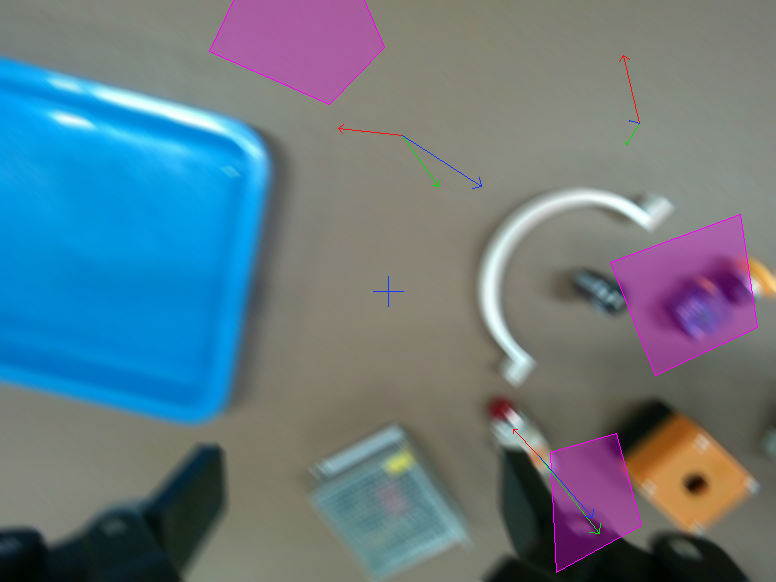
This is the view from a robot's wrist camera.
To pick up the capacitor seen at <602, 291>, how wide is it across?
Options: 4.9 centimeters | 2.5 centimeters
2.5 centimeters
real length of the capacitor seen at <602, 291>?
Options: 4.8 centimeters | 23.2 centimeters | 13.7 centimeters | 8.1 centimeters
4.8 centimeters
